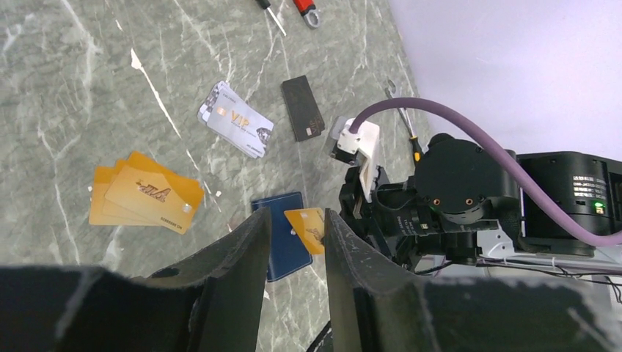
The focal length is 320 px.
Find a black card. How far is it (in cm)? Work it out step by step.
Location: (305, 116)
Edge pixels: (294, 79), (312, 137)
Size in pixels = sqrt((312 - 294)^2 + (137 - 79)^2) = 61 px
Actual size ≈ 9.2 cm
Distance = focal length * actual size / size in pixels = 320 * 9.2 / 61 = 48.3 cm
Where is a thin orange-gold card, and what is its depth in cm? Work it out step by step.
Location: (156, 193)
Edge pixels: (118, 174), (195, 211)
Size in pixels = sqrt((195 - 118)^2 + (211 - 174)^2) = 85 px
Actual size ≈ 8.4 cm
Distance = focal length * actual size / size in pixels = 320 * 8.4 / 85 = 31.6 cm
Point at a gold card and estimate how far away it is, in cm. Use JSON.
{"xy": [104, 172], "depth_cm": 29.4}
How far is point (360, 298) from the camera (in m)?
0.046
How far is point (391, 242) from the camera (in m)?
0.339
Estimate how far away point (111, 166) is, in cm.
29.9
